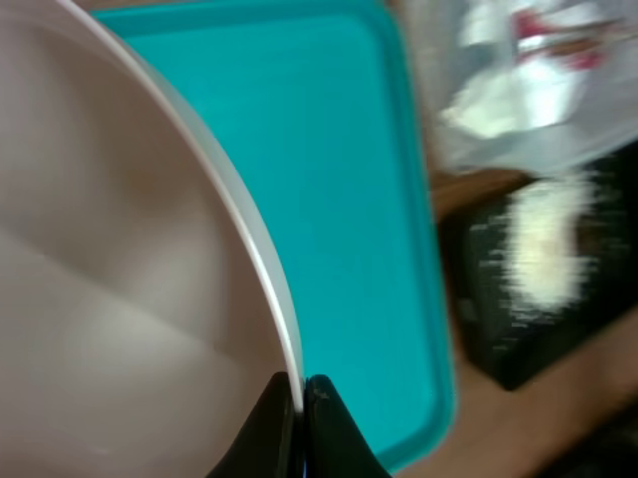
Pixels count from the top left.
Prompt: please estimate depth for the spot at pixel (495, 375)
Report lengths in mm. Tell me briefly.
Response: The z-distance from the camera to the spot at pixel (495, 375) is 407 mm.

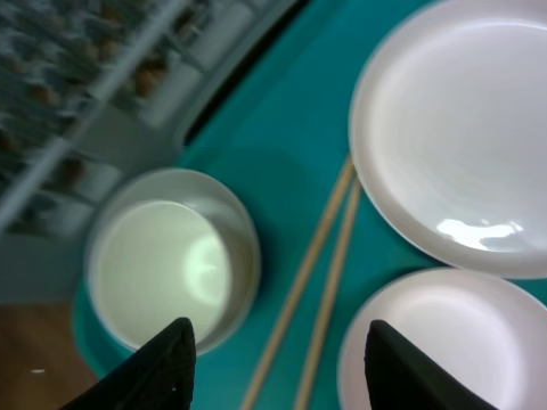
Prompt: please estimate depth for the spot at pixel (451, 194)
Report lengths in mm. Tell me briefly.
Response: The z-distance from the camera to the spot at pixel (451, 194) is 239 mm.

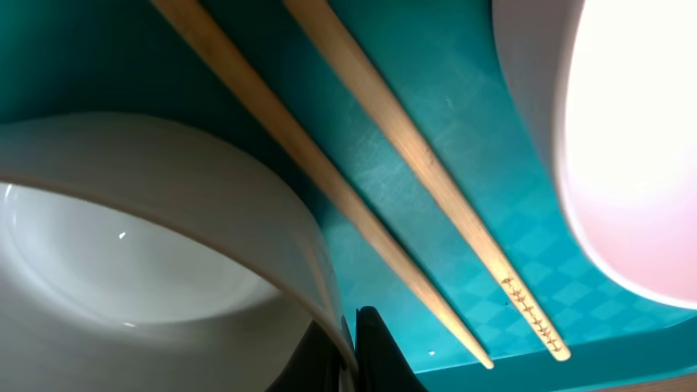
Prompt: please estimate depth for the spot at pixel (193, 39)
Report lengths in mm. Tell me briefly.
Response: The z-distance from the camera to the spot at pixel (193, 39) is 77 mm.

